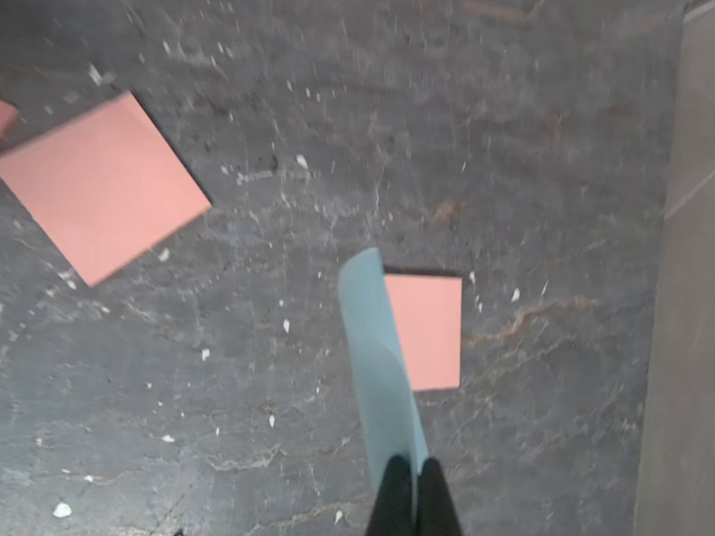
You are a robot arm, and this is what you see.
Q1. which one is more distant the spot at (651, 296) or the spot at (469, 477)
A1. The spot at (651, 296).

Q2. Is the spot at (380, 144) at less than 20 centimeters from the camera?
A2. No.

Q3. In terms of depth, which comes first from the camera: the spot at (413, 455) or the spot at (280, 298)?
A3. The spot at (413, 455).

Q4. Compute the depth of the spot at (699, 36) in camera coordinates. Roughly is fine.
A4. 49 centimeters.

Q5. Estimate the distance from the camera to the spot at (682, 509). Roughly is fine.
A5. 46 centimeters.

Q6. What's the length of the vector from the spot at (699, 36) to the spot at (651, 296)? Roughly is fine.
A6. 32 centimeters.

